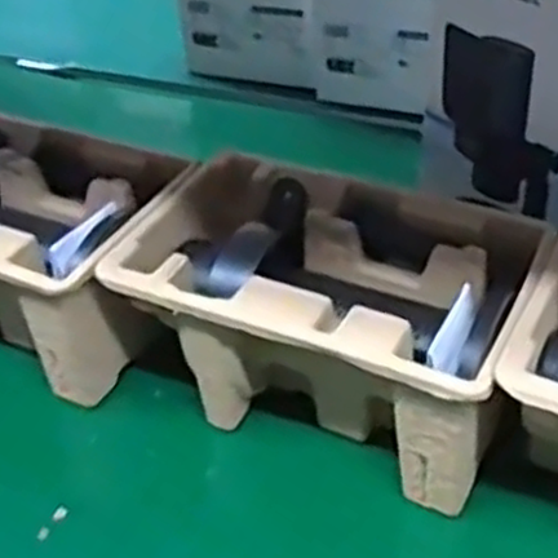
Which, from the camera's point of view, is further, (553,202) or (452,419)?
(553,202)

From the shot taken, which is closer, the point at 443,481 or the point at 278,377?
the point at 443,481

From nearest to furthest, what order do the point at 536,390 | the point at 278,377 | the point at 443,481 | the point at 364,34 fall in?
the point at 536,390 → the point at 443,481 → the point at 278,377 → the point at 364,34

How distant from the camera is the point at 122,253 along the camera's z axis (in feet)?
1.680

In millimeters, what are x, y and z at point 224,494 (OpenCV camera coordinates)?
(-32, 127, 570)

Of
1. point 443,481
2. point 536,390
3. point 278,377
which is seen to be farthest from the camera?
point 278,377

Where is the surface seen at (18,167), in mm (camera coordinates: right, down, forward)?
(-175, -76, 611)

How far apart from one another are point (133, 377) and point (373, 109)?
370mm

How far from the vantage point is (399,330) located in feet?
1.472

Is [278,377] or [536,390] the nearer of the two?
[536,390]

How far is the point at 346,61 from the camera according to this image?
80.1cm

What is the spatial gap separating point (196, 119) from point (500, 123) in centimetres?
45.3

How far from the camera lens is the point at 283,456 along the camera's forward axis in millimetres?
564

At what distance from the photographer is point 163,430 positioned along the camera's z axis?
573mm

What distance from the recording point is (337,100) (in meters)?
0.833

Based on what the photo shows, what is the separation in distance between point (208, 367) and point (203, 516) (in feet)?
0.347

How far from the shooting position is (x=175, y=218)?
1.804 feet

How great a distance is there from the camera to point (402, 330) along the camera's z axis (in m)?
0.449

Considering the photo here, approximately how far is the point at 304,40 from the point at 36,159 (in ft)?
0.996

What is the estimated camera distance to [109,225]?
0.536 m

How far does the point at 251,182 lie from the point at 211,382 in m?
0.126

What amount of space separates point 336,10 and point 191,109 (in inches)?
9.09

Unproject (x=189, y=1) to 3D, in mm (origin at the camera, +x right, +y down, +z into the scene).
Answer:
(-87, -267, 847)
